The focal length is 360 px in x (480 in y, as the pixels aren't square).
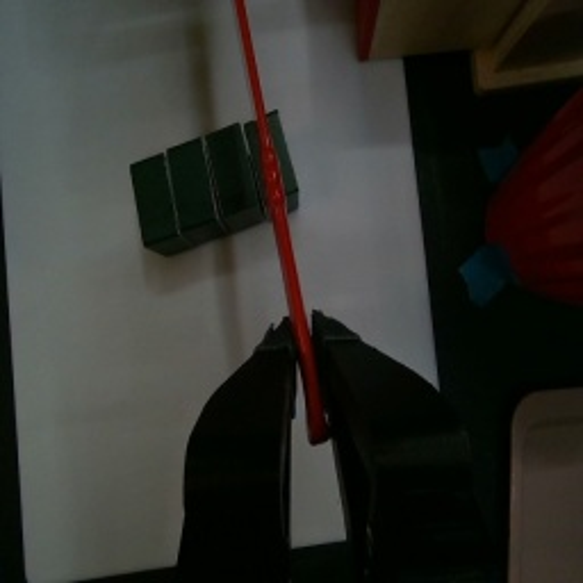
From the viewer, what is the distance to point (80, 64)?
0.24 meters

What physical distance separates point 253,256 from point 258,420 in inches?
6.40

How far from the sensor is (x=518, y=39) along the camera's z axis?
8.16 inches

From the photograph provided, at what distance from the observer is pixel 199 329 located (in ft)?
0.76

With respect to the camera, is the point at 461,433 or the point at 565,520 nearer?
the point at 461,433

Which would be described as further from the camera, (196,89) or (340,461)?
(196,89)

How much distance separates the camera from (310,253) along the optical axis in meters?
0.23

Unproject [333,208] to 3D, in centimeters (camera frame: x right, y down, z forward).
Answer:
(2.6, -4.1, 23.6)

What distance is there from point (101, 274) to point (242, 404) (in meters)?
0.19

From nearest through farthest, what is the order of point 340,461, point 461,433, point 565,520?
point 461,433, point 340,461, point 565,520

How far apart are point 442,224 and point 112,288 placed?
221 millimetres

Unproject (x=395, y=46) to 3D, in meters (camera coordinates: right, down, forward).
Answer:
(0.065, -0.117, 0.226)

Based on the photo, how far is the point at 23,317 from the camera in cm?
23.4

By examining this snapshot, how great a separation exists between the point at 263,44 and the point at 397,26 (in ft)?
0.29

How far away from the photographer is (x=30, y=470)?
23.0 cm

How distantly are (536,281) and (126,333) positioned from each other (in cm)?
24.9

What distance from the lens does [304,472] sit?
22.8 centimetres

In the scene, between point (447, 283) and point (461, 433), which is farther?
point (447, 283)

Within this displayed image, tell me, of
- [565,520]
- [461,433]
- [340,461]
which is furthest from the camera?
[565,520]

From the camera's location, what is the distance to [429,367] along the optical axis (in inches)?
9.04

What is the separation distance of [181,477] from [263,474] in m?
0.18

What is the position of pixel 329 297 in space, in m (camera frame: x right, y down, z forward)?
(0.023, 0.002, 0.233)

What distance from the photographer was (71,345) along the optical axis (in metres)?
0.23
